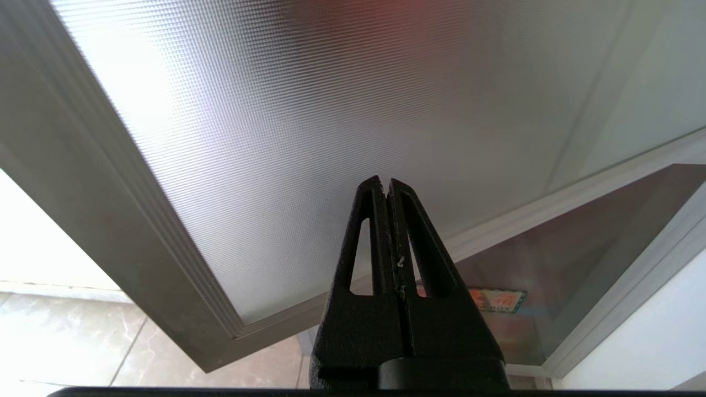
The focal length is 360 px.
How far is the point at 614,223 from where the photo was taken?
507 millimetres

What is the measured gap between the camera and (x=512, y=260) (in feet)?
1.938

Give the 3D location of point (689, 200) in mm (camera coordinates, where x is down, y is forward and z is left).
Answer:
(1, 458, -420)

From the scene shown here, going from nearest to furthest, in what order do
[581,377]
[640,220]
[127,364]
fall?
[640,220]
[581,377]
[127,364]

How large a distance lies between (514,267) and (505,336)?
271 mm

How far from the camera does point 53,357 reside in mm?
1210

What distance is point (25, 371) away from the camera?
118.5cm

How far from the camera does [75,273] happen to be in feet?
4.083

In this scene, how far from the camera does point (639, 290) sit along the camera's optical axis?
23.57 inches

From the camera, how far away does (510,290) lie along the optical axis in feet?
2.168

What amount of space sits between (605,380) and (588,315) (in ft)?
0.521

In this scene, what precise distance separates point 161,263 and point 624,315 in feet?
2.543

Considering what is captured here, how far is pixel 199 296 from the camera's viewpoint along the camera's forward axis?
6.79 inches

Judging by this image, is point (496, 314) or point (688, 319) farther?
point (496, 314)

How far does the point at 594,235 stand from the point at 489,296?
0.222 meters

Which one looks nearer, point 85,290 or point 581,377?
point 581,377

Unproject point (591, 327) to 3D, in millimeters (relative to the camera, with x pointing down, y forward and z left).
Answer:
(257, 724, -469)

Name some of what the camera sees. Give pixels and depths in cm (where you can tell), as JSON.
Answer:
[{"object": "door", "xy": [309, 110]}, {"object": "red label", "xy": [498, 300], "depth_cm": 68.6}]
